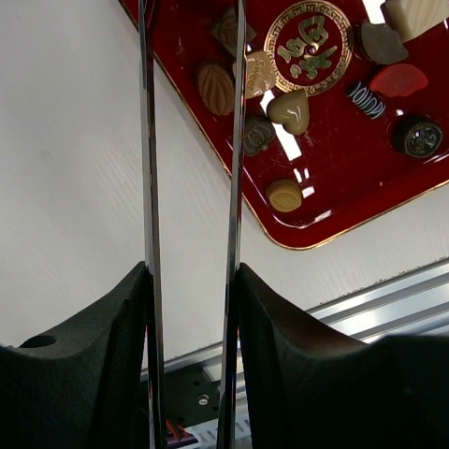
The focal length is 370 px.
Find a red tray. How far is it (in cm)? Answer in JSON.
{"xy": [352, 177], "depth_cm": 26.3}
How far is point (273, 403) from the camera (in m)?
0.07
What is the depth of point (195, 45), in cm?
22.7
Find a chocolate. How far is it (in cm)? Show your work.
Pixel: (214, 81)
Edges: (216, 64), (216, 114)
Apparent size = 114 - 64 = 50 px
Physical size ≈ 3.0 cm
Distance from the camera = focal length * physical size / apparent size = 370 * 3.0 / 50 = 22.2 cm
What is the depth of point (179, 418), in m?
0.39
